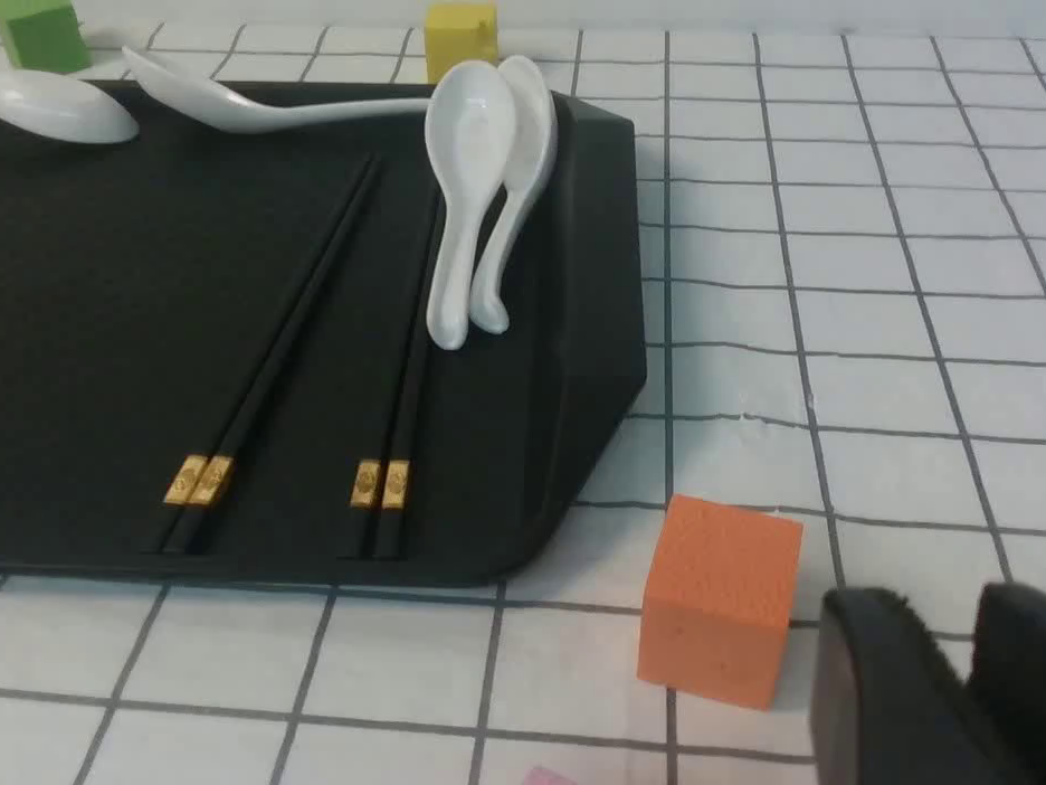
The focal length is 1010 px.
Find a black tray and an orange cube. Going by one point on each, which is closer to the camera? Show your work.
Black tray: at (13, 336), depth ≈ 37.9 cm
Orange cube: at (720, 597), depth ≈ 24.3 cm
Compare the depths: 24.3 < 37.9
Answer: orange cube
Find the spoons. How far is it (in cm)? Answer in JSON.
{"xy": [462, 191], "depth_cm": 42.0}
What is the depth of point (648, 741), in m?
0.25
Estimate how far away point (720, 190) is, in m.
0.45
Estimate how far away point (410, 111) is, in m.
0.49
